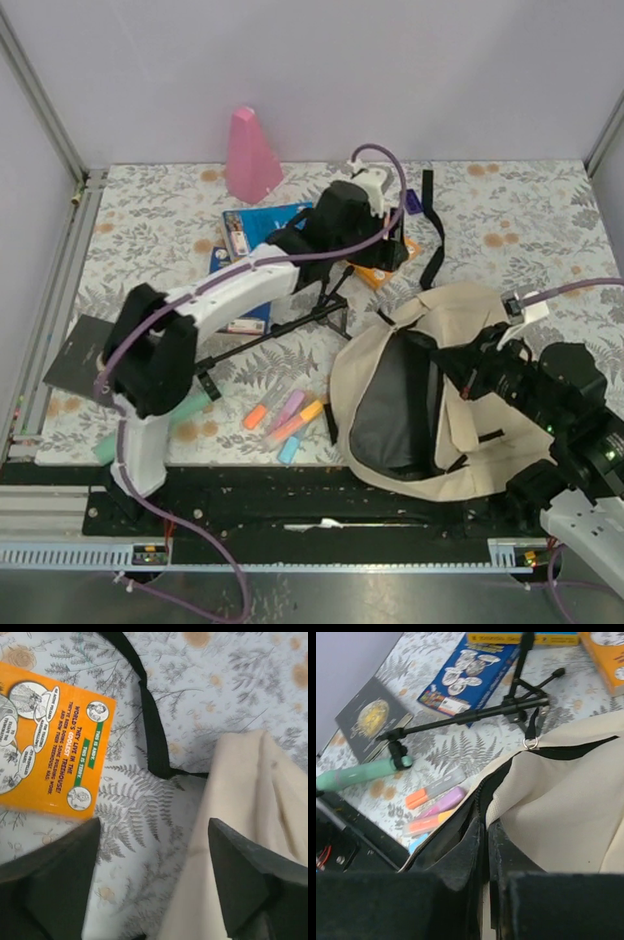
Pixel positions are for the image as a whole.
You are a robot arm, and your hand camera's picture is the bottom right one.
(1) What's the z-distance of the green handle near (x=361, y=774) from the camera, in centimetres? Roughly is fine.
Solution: ~56 centimetres
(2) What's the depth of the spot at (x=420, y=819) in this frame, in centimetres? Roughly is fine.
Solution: ~44 centimetres
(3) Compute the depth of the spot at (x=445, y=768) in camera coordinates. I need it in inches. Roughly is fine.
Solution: ~19 inches
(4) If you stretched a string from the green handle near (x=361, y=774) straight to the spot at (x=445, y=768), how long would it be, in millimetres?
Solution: ~185 millimetres
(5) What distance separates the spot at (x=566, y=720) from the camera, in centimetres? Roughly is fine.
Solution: ~41 centimetres
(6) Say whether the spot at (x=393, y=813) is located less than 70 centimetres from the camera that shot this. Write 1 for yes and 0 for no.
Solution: 1
